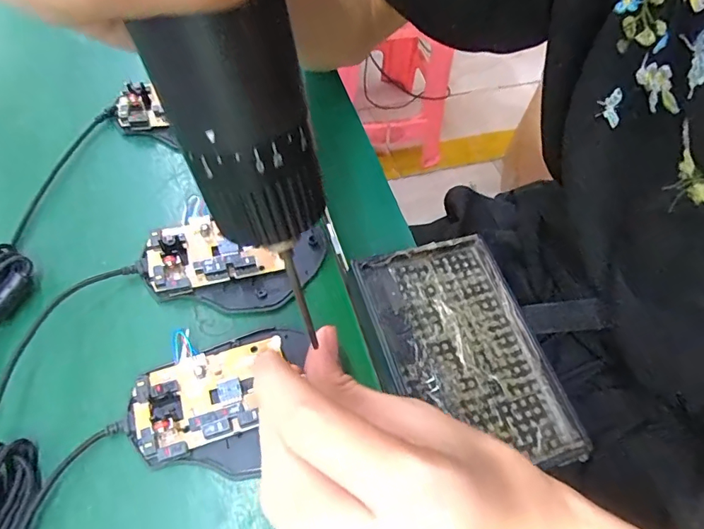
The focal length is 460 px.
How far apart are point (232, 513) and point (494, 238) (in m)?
0.33

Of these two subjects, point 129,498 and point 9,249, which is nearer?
point 129,498

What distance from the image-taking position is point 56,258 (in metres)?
0.28

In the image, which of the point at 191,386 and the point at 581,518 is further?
the point at 191,386

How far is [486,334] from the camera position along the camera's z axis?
0.28 metres

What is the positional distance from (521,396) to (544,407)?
0.54 inches

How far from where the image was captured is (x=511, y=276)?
1.365 feet

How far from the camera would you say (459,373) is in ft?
0.86

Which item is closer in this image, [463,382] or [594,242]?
[463,382]

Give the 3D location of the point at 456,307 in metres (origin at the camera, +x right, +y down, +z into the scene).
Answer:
(0.064, 0.027, 0.282)

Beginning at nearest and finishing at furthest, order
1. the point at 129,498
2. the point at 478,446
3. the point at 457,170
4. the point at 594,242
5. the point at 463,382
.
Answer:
the point at 478,446, the point at 129,498, the point at 463,382, the point at 594,242, the point at 457,170

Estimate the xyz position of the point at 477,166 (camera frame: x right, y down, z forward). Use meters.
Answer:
(0.368, -0.287, 1.350)

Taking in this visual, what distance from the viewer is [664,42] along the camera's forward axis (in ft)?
0.78

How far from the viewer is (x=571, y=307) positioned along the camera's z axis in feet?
1.21

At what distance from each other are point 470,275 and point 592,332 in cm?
13.7

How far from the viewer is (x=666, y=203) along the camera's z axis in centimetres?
26.3

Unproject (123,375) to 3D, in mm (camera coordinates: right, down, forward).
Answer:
(-131, 64, 263)

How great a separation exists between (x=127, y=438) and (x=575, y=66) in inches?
13.23

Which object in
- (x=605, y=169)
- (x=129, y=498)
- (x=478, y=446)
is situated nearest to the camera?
(x=478, y=446)

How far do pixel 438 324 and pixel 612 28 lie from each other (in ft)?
0.63

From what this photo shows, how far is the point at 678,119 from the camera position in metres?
0.24

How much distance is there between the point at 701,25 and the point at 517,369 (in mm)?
189

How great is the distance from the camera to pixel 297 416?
13.8cm
